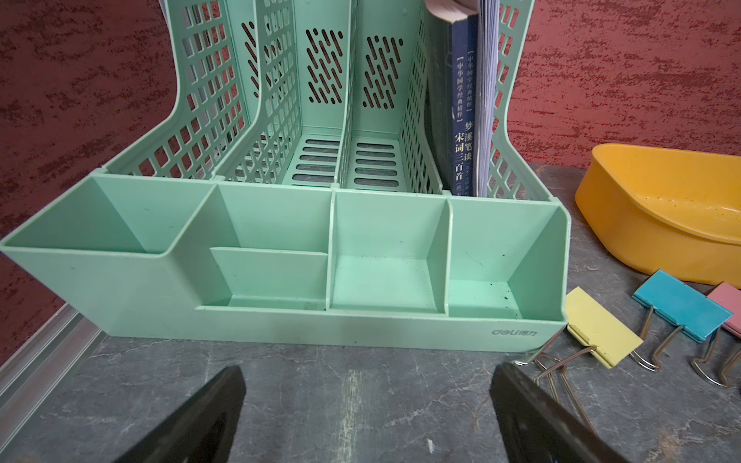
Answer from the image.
In the displayed image, does the storage box at 642,224 lie down or up relative to the yellow clip? Answer: up
To back the gripper away from the mint-green file organizer at 281,321 along the image's horizontal axis, should it move left or right? Answer: right
What vertical direction in the picture is the mint-green file organizer at 281,321 from the storage box at 642,224, up or down? Answer: down
answer left or right: which way must the storage box at 642,224 move to be horizontally centred in the image? Answer: left
To get the mint-green file organizer at 281,321 over to the yellow clip, would it have to go right or left in the image? Answer: right
